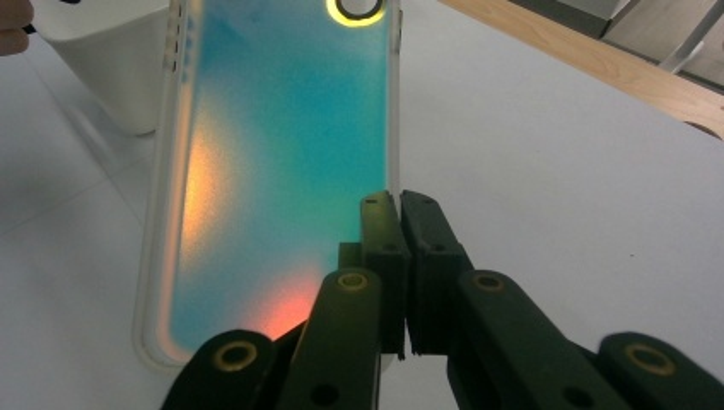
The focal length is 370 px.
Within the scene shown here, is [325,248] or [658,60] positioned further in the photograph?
[658,60]

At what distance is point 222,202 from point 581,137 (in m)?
0.311

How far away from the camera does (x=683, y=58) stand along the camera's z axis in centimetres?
126.0

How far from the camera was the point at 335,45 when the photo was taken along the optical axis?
0.376ft

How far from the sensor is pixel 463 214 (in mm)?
270

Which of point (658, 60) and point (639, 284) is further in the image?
point (658, 60)

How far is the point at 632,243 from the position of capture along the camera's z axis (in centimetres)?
25.5

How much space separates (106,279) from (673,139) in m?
0.449

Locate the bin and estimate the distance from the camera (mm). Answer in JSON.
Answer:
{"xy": [111, 69], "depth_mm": 256}

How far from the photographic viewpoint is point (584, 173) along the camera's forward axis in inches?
11.46

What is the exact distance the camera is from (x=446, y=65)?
0.369m

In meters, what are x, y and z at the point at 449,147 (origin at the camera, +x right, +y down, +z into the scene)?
(0.073, -0.047, 0.307)

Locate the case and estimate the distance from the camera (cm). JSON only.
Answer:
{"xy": [282, 171], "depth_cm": 10.9}

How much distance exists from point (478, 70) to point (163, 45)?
0.910 ft

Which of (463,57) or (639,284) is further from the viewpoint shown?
(463,57)

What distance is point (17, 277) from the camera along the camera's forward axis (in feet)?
0.801

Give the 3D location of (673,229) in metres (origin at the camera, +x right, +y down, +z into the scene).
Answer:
(0.222, 0.018, 0.262)

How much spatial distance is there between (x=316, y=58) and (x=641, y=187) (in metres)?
0.287

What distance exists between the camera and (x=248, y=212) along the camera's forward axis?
10.5cm
